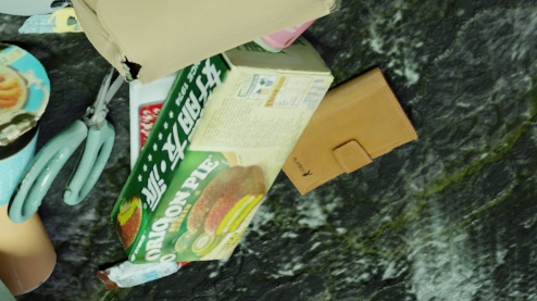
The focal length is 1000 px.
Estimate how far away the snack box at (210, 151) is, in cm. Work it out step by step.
Opposite edges: (302, 41), (172, 262)
Physical size ≈ 23.2 cm
Size in the image = √((302 - 172)² + (262 - 41)²) = 256 px
Distance = focal length · physical size / size in the image = 1000 · 23.2 / 256 = 90.6 cm
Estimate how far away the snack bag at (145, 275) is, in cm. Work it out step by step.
Opposite edges: (103, 283), (185, 262)
Physical size ≈ 9.0 cm
Size in the image = √((185 - 103)² + (283 - 262)²) = 85 px
Distance = focal length · physical size / size in the image = 1000 · 9.0 / 85 = 105.9 cm
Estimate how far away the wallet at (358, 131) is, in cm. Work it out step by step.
Opposite edges: (282, 169), (401, 106)
Physical size ≈ 13.1 cm
Size in the image = √((401 - 282)² + (169 - 106)²) = 135 px
Distance = focal length · physical size / size in the image = 1000 · 13.1 / 135 = 97.0 cm
